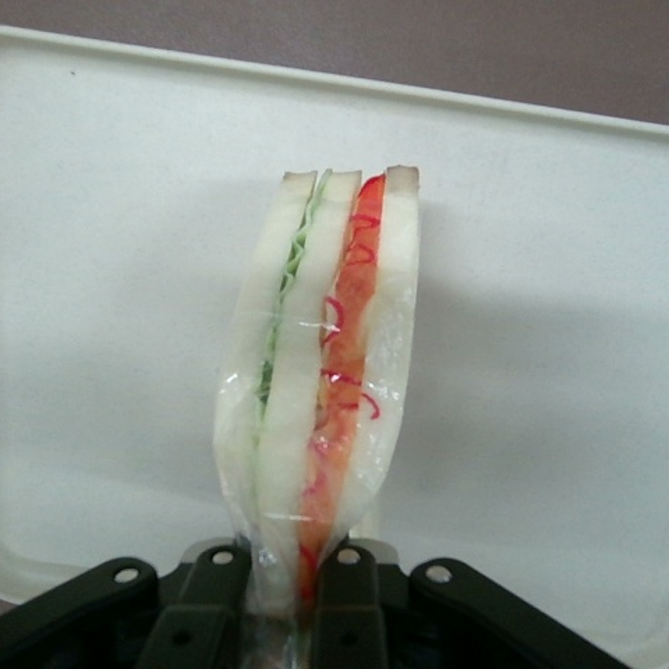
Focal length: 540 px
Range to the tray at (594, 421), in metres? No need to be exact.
0.25
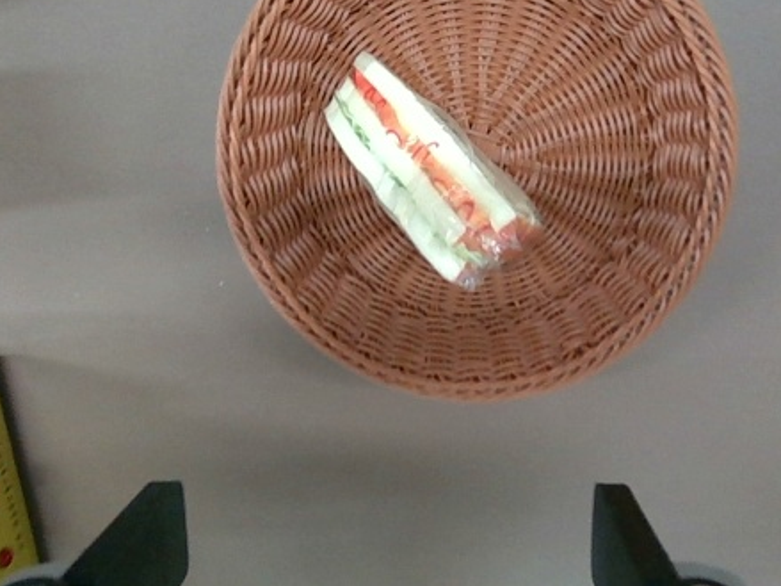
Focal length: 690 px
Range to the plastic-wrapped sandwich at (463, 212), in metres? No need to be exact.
0.33
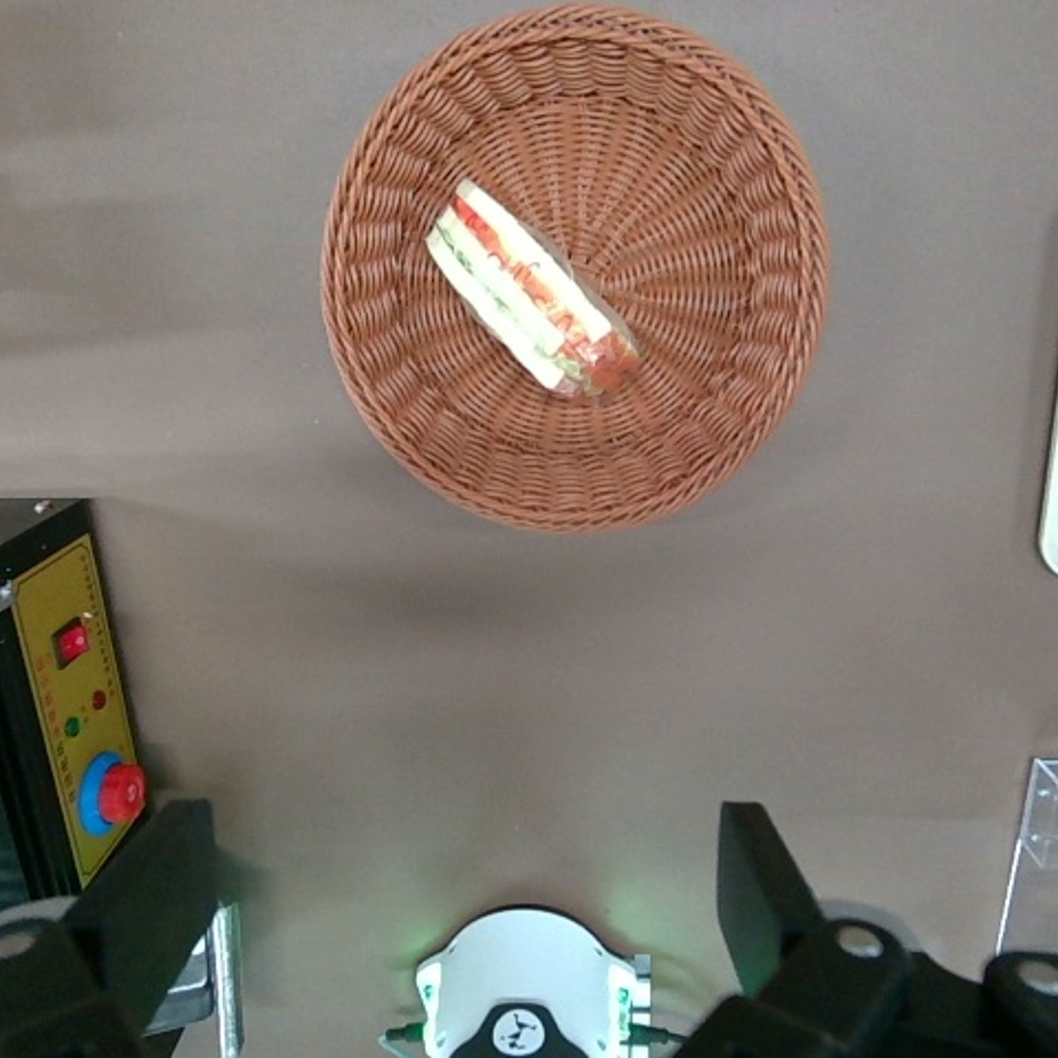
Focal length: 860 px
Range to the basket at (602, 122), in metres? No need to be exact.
0.50
